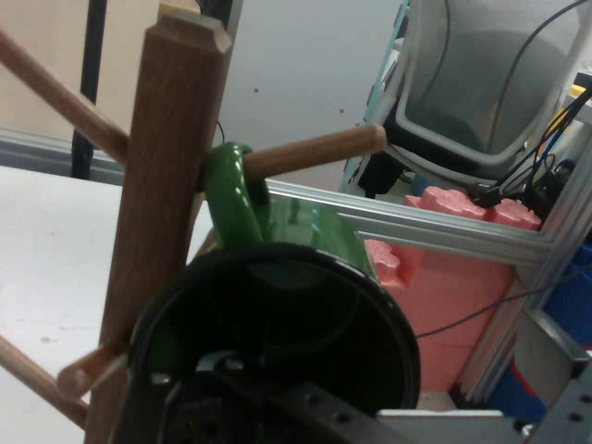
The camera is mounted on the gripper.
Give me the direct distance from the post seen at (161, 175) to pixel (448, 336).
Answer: ~1282mm
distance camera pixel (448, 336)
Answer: ~1352mm
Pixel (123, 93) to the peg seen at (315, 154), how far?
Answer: ~871mm
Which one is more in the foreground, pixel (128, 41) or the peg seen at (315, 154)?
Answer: The peg seen at (315, 154)
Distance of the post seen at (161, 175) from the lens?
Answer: ~172mm
